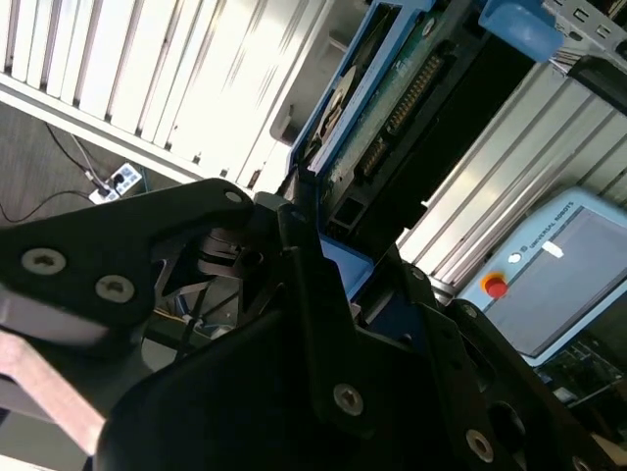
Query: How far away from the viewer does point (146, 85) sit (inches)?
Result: Approx. 18.6in
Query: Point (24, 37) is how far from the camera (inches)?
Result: Approx. 17.5in
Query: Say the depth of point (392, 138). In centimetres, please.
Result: Approx. 11.8cm
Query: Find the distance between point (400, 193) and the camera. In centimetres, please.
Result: Approx. 12.3cm
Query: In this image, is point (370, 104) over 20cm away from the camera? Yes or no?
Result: No
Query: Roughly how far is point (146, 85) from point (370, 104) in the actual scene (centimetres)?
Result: Approx. 42.3cm
